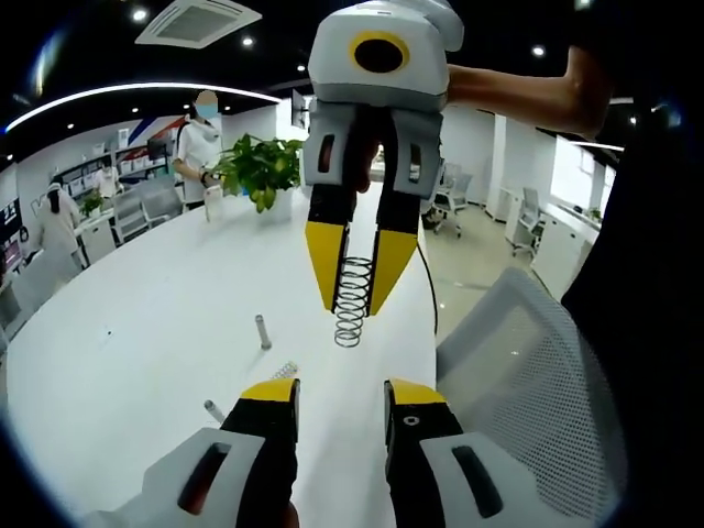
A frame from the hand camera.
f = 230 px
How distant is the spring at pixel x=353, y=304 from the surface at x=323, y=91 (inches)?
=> 5.0
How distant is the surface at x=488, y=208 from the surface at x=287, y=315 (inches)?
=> 200.3
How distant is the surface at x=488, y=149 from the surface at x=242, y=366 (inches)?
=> 232.1
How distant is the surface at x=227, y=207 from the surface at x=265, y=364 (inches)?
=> 40.8
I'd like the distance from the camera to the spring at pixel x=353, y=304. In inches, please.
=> 5.3
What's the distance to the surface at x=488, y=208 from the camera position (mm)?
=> 4126
